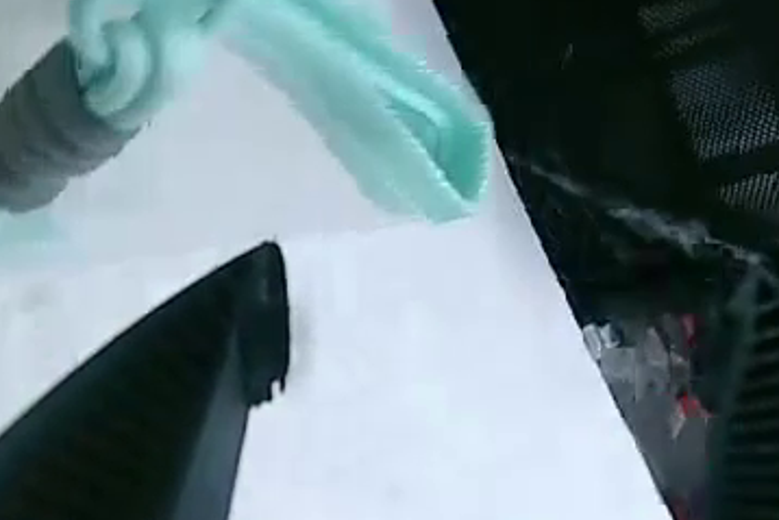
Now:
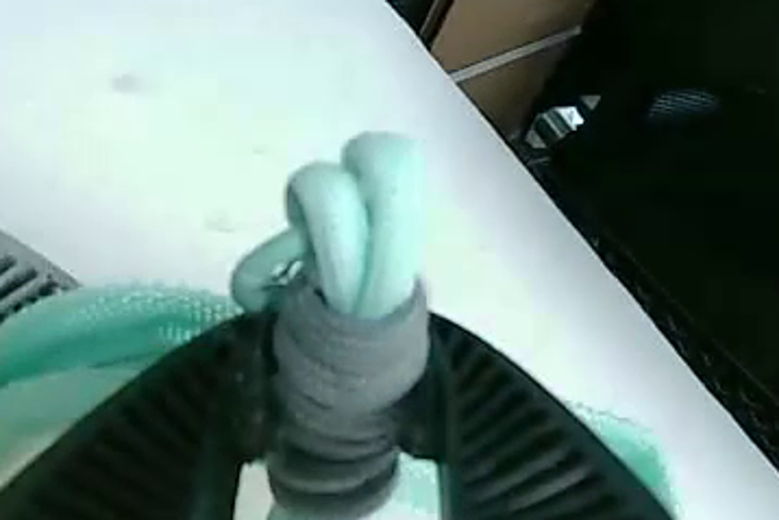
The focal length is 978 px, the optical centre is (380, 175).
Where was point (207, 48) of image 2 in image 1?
out of view
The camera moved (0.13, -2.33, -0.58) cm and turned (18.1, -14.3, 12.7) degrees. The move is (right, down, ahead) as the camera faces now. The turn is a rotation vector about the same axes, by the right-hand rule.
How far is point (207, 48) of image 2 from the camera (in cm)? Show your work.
Match in image 1: out of view, so can't triangulate
Depth ≈ 53.7 cm
